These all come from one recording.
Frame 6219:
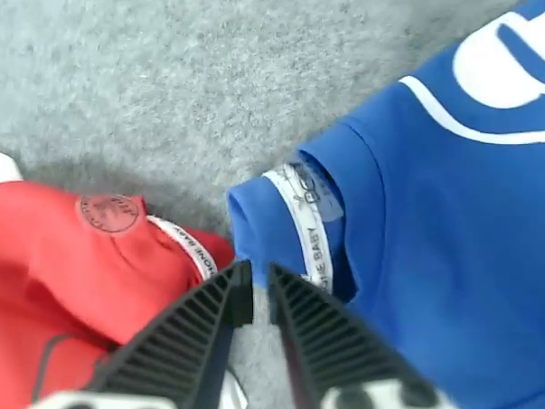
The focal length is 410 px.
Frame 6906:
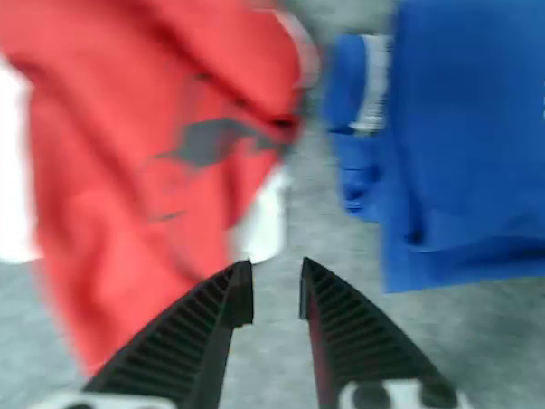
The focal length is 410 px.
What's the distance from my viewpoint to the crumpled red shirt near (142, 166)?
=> ~6.8 inches
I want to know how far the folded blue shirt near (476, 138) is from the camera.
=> ~8.3 inches
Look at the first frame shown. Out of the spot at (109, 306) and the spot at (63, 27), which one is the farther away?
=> the spot at (63, 27)
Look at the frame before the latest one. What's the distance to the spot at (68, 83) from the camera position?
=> ~9.2 inches
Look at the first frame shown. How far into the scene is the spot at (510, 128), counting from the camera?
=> ~6.6 inches
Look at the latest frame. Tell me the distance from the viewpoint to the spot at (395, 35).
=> ~8.3 inches
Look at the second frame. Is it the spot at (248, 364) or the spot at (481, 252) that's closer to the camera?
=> the spot at (481, 252)
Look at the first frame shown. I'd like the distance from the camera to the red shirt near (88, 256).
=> ~6.5 inches
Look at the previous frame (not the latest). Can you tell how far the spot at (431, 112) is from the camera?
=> ~6.9 inches
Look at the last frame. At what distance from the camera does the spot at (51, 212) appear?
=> ~6.6 inches
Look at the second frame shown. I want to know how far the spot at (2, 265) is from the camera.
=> ~10.5 inches
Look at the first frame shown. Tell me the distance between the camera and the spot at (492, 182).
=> ~6.5 inches
